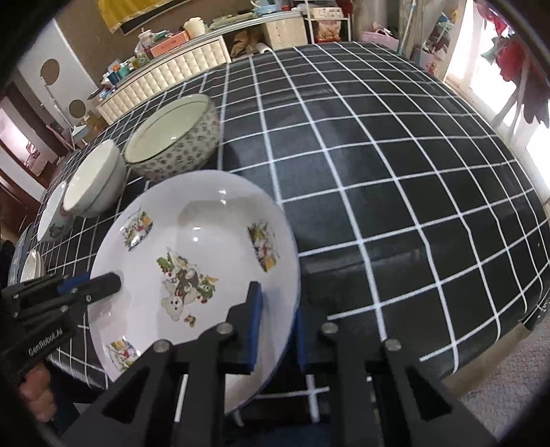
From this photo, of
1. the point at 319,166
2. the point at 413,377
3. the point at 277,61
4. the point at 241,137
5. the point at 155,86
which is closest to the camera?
the point at 413,377

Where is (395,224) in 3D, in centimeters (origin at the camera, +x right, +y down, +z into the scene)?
(8.6, -0.6, 13.3)

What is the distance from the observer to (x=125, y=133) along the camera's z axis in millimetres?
300

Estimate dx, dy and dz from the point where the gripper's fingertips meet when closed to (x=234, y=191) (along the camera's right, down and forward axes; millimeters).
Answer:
(-28, -64, 3)

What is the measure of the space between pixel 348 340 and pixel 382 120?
21.3cm

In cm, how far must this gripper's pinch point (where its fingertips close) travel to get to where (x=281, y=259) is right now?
3.1

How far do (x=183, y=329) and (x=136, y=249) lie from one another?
7.7 cm

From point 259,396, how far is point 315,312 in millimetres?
72

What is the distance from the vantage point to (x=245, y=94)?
0.805 ft

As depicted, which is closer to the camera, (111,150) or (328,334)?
(328,334)

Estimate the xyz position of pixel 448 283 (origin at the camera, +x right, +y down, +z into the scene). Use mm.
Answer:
(120, 35, 107)

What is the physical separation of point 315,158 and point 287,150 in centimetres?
2.8

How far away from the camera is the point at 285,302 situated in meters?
0.096

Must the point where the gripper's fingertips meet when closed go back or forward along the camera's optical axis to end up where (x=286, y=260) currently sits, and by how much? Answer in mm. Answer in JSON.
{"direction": "back", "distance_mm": 24}

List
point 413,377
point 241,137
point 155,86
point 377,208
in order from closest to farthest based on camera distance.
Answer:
point 413,377 → point 377,208 → point 241,137 → point 155,86

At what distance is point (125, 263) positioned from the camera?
0.139 metres

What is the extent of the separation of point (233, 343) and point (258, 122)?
215 millimetres

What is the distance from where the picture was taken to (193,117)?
0.614ft

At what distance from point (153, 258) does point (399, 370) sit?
16.8cm

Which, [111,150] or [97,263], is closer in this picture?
[97,263]

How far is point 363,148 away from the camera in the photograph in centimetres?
16.7

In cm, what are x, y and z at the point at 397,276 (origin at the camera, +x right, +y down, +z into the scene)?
(8.0, 2.8, 11.9)

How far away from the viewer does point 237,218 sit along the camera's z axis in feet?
0.444

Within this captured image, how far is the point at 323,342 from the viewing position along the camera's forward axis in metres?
0.070

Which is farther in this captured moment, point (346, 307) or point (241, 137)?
point (241, 137)

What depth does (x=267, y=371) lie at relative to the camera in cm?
8.0

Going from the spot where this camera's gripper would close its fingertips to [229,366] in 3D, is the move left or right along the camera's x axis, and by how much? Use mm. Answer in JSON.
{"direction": "left", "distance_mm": 17}
